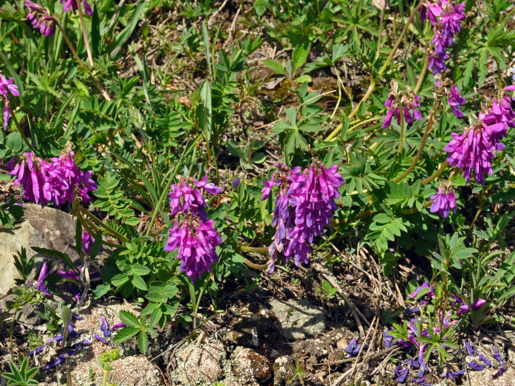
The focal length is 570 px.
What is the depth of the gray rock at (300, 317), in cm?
360.0
